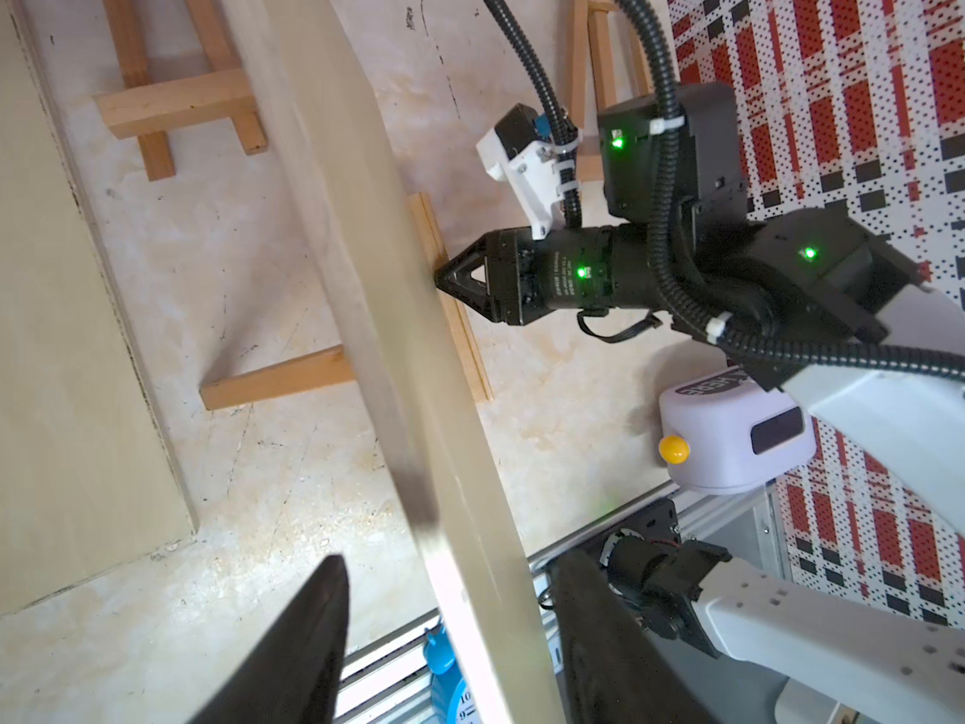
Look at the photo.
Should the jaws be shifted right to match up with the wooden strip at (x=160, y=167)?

No.

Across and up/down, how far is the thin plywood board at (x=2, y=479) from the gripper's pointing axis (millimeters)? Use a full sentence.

The in-plane displacement from the gripper axis to the thin plywood board at (x=2, y=479) amounts to 317 millimeters to the left and 134 millimeters down.

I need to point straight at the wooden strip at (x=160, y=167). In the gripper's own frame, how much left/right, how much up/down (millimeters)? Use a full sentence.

The sideways and vertical offset from the gripper's axis to the wooden strip at (x=160, y=167) is 231 millimeters to the left and 45 millimeters up.

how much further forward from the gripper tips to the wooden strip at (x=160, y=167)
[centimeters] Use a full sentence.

The axial distance from the jaws to the wooden strip at (x=160, y=167) is 30.1 centimeters.

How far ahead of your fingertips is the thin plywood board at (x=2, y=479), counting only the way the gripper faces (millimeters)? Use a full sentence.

The gripper's remaining advance to be level with the thin plywood board at (x=2, y=479) is 167 millimeters.

